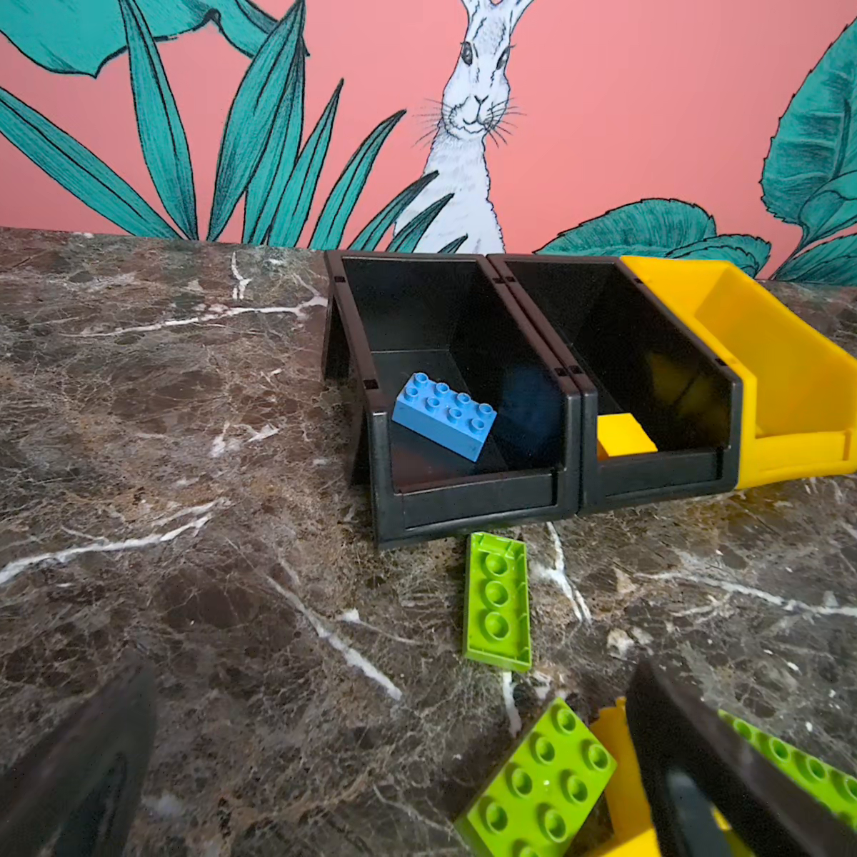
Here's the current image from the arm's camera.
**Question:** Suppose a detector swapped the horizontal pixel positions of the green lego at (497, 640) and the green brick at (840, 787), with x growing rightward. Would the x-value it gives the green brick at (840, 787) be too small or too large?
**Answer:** Too small.

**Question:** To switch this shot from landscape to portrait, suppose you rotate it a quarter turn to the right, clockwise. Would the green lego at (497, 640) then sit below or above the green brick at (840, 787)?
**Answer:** Above.

